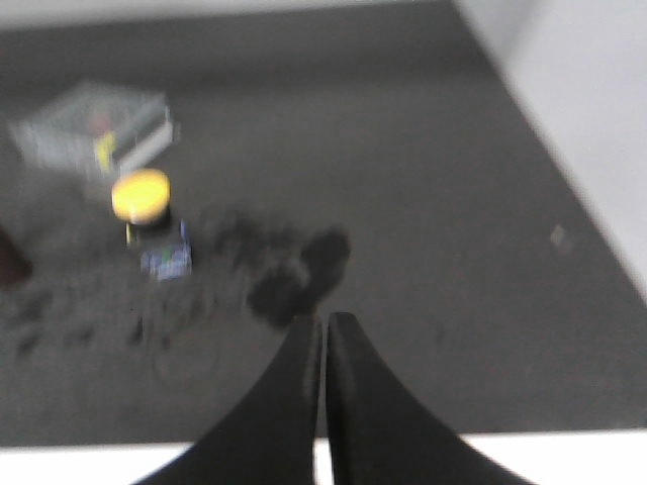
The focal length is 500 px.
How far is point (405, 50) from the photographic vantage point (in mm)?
660

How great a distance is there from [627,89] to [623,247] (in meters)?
0.115

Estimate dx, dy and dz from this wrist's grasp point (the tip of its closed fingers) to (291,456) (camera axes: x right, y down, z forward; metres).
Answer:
(-0.004, 0.000, -0.056)

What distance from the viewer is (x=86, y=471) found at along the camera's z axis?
26.1cm

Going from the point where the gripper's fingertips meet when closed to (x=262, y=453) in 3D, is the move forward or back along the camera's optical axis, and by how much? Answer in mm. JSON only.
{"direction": "back", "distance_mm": 55}

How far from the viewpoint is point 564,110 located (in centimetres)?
45.6

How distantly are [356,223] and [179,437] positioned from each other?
209 millimetres

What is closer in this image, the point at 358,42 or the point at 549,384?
the point at 549,384

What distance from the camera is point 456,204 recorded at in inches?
16.88

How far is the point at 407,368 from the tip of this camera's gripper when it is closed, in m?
0.214

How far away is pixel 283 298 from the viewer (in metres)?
0.366

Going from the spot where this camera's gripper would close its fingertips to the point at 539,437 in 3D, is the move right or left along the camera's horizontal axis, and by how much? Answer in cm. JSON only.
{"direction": "right", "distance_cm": 11.1}

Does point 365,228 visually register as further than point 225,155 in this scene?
No

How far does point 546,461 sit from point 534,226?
20.0cm

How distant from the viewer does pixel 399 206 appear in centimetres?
43.2

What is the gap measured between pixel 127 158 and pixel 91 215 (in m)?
0.067

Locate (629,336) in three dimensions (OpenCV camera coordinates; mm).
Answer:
(197, 72, 325)

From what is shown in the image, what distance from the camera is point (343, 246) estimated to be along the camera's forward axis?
40.1cm

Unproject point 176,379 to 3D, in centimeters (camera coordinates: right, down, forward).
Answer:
(-9.4, 9.9, 32.3)

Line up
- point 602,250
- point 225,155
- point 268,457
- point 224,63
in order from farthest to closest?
point 224,63 → point 225,155 → point 602,250 → point 268,457

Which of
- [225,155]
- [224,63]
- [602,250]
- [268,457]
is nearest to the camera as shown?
[268,457]

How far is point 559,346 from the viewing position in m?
0.324

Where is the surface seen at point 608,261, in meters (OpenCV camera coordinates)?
(0.210, 0.026, 0.372)

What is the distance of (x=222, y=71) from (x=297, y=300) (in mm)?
393

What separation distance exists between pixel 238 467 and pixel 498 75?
0.609m

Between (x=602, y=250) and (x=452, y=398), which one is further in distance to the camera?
(x=602, y=250)

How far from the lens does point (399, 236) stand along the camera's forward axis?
1.328 ft
